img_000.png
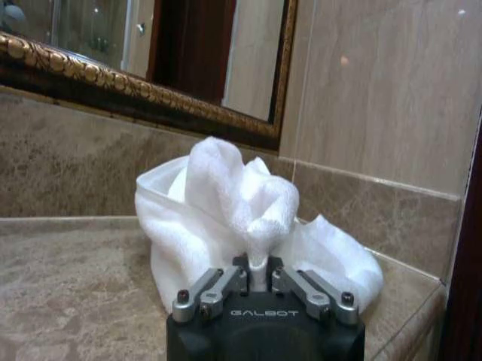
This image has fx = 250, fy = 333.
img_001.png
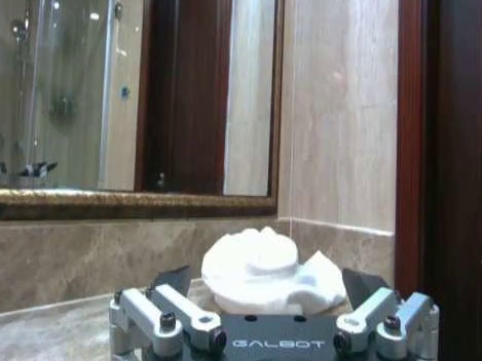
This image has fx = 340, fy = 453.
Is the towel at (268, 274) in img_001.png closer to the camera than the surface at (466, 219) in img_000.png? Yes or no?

No

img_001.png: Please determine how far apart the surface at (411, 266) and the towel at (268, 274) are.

Around 45.8cm

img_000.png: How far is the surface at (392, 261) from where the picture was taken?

Around 48.5cm

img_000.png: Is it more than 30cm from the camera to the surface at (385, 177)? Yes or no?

Yes

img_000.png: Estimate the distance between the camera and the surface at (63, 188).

Around 33.8cm

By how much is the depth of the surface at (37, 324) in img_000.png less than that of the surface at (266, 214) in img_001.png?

93.8cm

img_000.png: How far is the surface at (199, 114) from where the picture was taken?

Around 46.1cm

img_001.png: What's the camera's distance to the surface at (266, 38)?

Around 129.5cm

